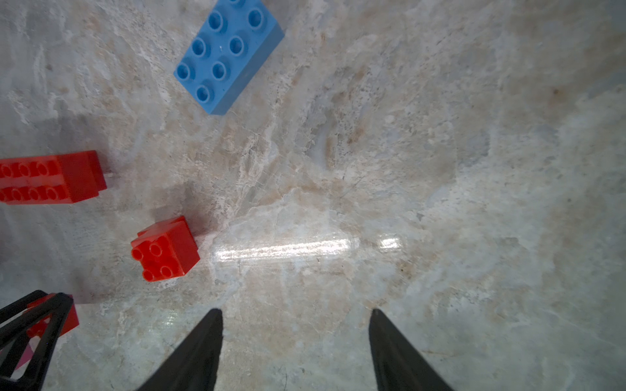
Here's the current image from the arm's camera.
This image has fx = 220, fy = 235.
Q1. Scanning the image from right to left, is the longer red block seen at (x=57, y=178) passed before the longer blue plastic brick seen at (x=240, y=34)?
A1. no

Q2. Splitting the picture with one vertical line so the square red lego brick seen at (x=164, y=246) and the longer red block seen at (x=57, y=178) land on different sides, which side gets the square red lego brick seen at (x=164, y=246): left or right?
A2. right

Q3. Fill the blank with right or left so the sentence is correct for the camera view: 'The gripper is not to the ___ of the square red lego brick seen at (x=164, y=246).'
A3. left

Q4. If this picture were rotated 90 degrees counterclockwise, which of the square red lego brick seen at (x=164, y=246) or the longer blue plastic brick seen at (x=240, y=34) would be further left?
A4. the longer blue plastic brick

Q5. If this photo were flipped upside down, would the longer blue plastic brick seen at (x=240, y=34) appear below the square red lego brick seen at (x=164, y=246)?
A5. yes

